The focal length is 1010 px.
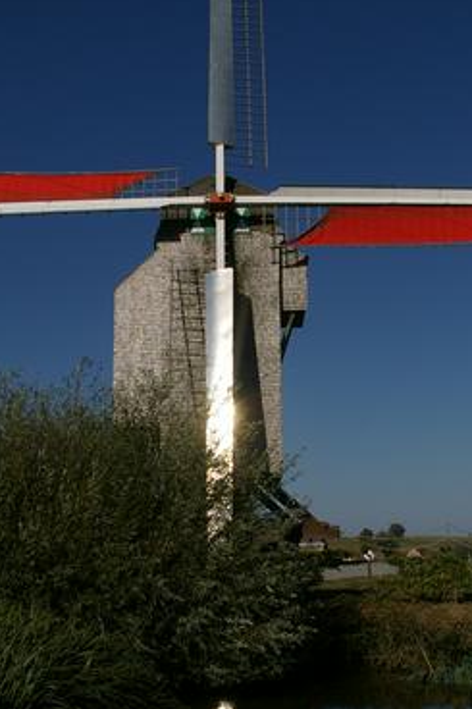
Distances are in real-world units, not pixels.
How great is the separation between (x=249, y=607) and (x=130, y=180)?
41.9ft

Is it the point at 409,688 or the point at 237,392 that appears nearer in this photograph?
the point at 409,688

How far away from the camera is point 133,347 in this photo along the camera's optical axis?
25.6 metres

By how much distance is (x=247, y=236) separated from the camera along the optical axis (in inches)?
1021

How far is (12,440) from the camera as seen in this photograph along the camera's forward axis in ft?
50.7

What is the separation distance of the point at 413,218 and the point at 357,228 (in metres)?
1.40

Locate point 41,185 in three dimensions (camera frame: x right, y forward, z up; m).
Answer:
(-4.91, 25.24, 4.25)

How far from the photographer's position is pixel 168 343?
2526 centimetres

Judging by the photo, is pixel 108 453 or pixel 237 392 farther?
pixel 237 392

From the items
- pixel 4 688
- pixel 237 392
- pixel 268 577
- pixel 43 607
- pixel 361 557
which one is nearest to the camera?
pixel 4 688

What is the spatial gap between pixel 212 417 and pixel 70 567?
220 inches

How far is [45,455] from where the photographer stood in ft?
50.1

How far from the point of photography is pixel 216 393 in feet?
66.2

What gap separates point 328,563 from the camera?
2329cm

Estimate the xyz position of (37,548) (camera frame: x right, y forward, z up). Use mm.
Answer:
(-2789, 14057, -2720)

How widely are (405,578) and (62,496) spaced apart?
1364cm

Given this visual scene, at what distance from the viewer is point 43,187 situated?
25.2 metres

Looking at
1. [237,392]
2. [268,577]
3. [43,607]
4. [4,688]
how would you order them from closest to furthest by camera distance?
[4,688] → [43,607] → [268,577] → [237,392]

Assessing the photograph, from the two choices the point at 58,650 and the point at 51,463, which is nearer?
the point at 58,650

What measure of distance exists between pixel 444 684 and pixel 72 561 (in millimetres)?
7752

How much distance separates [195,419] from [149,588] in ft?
12.4

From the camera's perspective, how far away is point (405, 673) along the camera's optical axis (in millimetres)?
19463

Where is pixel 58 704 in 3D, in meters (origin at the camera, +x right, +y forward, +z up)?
(-1.41, 7.95, -2.78)
